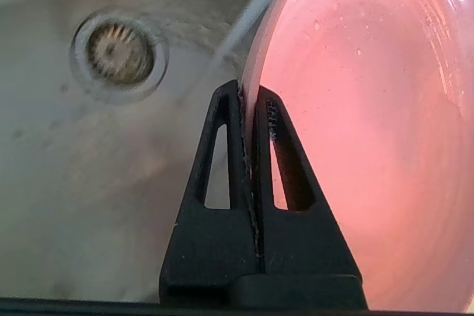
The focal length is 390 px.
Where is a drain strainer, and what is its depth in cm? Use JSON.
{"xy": [119, 47], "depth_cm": 47.6}
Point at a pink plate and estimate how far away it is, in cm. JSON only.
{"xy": [373, 56], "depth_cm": 19.0}
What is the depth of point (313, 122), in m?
0.171
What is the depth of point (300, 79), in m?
0.165
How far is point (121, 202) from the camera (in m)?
0.438
